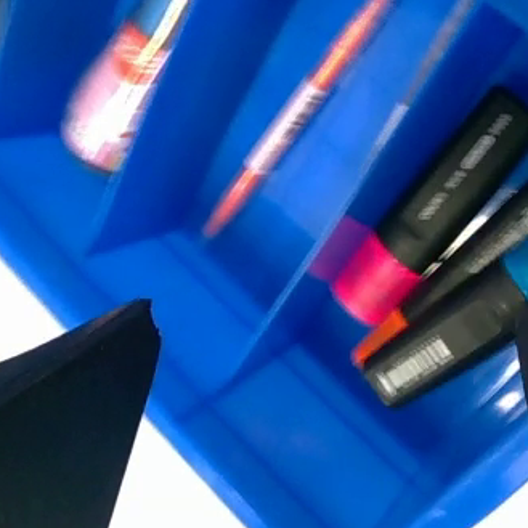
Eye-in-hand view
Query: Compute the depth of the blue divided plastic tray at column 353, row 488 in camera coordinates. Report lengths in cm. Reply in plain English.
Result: Close to 25.1 cm.
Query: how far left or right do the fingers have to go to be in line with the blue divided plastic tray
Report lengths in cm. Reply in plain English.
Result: 0.4 cm right.
